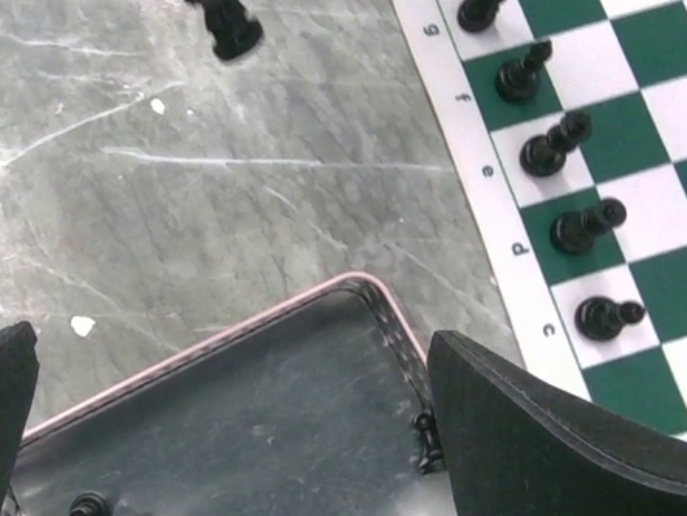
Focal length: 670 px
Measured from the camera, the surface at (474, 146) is 316 millimeters away.
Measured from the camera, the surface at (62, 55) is 307 millimeters away.
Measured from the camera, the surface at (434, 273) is 304 millimeters away.
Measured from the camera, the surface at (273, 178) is 305 millimeters away.
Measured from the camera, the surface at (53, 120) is 300 millimeters away.
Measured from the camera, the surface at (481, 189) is 312 millimeters away.
